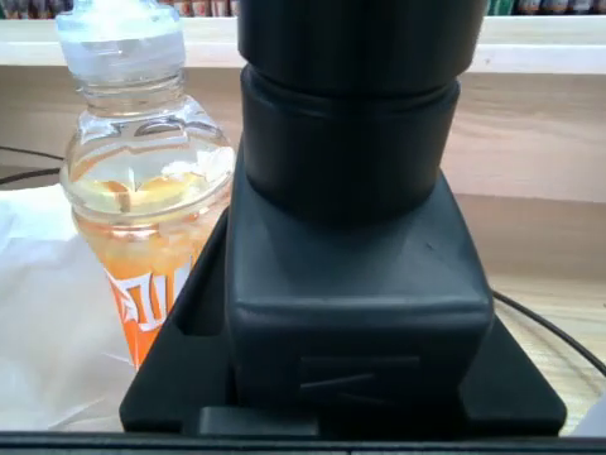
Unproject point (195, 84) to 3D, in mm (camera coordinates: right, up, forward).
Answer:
(-109, 145, 414)

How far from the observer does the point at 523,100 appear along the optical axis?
0.386 m

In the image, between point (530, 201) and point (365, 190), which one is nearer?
point (365, 190)

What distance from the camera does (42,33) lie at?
1.149 ft

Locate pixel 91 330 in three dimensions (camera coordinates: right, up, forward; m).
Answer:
(-0.122, -0.059, 0.233)

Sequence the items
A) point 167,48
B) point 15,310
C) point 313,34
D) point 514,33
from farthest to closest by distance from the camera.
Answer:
point 514,33 → point 15,310 → point 167,48 → point 313,34

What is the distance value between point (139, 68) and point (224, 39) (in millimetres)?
201

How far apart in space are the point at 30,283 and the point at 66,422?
0.278 feet

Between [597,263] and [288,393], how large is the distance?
0.389 m

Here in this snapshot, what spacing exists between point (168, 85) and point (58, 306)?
0.501 feet

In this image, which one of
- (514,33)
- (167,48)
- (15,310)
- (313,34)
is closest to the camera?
(313,34)

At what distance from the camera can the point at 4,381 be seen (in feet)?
0.695

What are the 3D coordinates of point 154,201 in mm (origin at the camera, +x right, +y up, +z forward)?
(-50, 9, 138)

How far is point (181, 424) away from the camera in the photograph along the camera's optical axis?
0.063 meters

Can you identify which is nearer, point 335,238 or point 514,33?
point 335,238

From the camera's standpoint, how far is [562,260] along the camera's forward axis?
1.181ft

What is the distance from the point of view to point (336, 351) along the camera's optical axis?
54 mm

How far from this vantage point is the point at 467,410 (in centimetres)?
6.4

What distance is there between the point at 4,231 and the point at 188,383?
0.534 ft

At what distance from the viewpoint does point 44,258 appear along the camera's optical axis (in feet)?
0.665

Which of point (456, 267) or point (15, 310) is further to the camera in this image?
point (15, 310)

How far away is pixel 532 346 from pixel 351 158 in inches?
11.39

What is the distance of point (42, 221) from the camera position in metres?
0.194
